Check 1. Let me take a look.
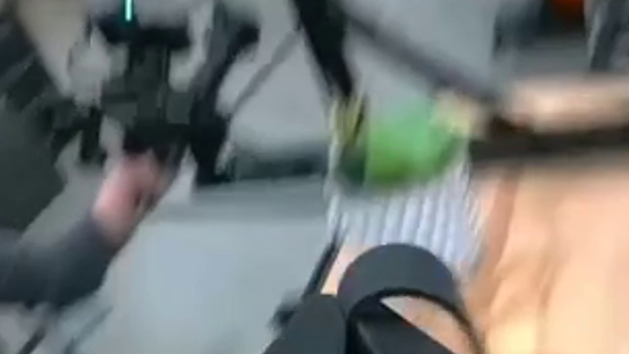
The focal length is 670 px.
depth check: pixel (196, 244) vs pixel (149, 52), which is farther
Pixel (196, 244).

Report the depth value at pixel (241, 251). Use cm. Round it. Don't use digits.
Two hundred fifty-five centimetres.

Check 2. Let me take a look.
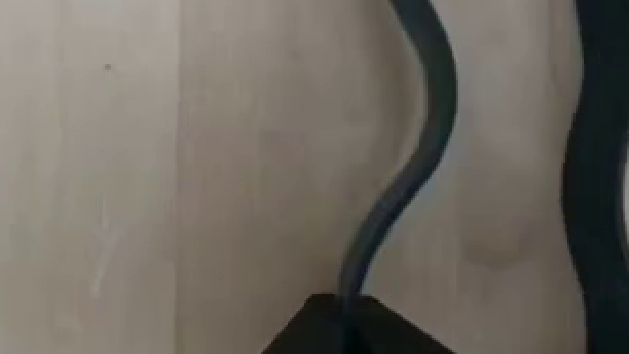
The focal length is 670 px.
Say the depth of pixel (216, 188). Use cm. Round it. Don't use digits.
Ten centimetres.

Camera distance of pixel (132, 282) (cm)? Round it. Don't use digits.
Ten centimetres.

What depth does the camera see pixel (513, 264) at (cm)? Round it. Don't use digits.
Eleven centimetres.

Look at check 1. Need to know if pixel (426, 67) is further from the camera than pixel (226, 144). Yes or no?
No.

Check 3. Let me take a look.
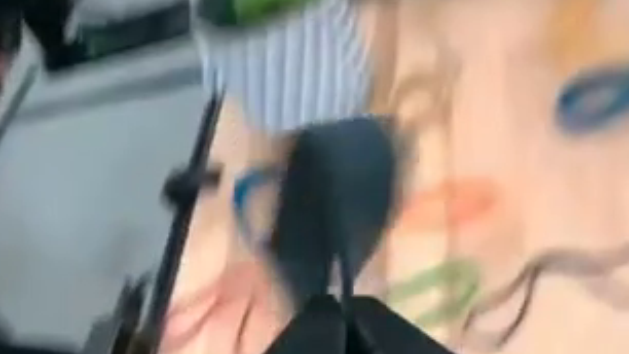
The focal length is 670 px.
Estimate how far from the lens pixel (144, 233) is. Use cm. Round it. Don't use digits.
One hundred ninety-seven centimetres.

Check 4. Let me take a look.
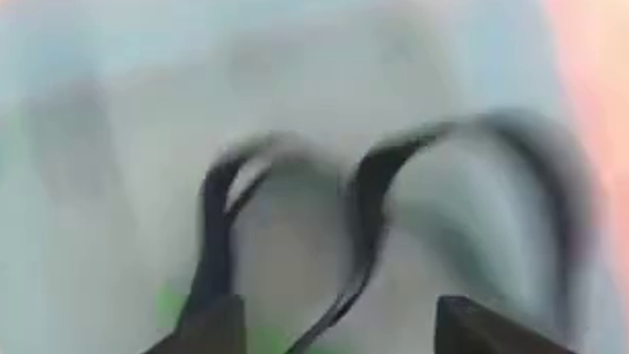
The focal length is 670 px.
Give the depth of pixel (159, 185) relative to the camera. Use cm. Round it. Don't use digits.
Twenty-one centimetres.

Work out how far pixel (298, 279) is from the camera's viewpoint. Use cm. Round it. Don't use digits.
Twenty-one centimetres.

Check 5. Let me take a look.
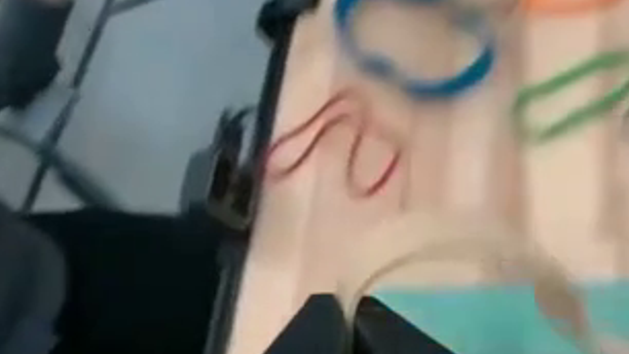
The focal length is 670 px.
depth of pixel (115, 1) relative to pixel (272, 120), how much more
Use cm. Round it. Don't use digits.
Two hundred twenty-seven centimetres.

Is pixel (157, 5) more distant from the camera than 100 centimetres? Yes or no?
Yes.

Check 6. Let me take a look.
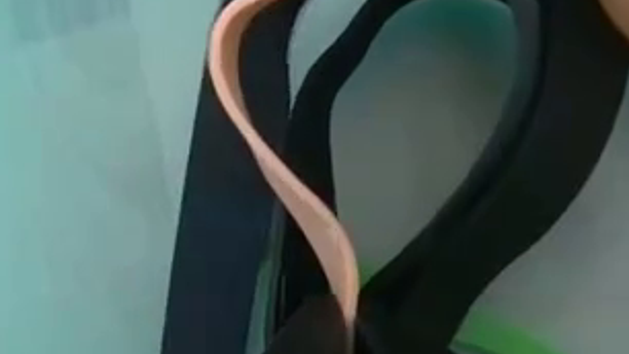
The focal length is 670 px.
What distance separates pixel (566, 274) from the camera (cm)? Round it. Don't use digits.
Eleven centimetres.

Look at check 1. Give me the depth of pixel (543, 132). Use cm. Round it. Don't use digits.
Seventy-seven centimetres.

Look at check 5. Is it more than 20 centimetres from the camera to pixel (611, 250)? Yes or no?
Yes.

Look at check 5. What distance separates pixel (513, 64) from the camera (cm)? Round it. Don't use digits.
Forty-two centimetres.

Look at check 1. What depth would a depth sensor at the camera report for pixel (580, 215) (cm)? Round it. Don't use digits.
Sixty-seven centimetres.

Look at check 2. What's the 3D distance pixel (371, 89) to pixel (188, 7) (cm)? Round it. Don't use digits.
Three centimetres.

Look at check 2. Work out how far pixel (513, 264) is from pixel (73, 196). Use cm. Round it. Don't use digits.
Seven centimetres.

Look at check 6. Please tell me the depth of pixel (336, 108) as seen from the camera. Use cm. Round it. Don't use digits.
Twelve centimetres.

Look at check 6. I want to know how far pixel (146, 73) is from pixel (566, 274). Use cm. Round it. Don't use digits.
Nine centimetres.

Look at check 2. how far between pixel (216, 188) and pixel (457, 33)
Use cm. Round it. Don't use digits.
Four centimetres.

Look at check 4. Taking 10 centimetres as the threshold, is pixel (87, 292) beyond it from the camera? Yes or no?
Yes.

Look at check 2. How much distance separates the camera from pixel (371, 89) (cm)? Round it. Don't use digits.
Ten centimetres.

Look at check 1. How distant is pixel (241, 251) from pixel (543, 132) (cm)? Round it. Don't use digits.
One hundred eighty-nine centimetres.

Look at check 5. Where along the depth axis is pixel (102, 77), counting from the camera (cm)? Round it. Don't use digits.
Two hundred fifty-three centimetres.

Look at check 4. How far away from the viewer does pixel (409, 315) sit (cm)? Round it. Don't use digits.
Twenty-one centimetres.

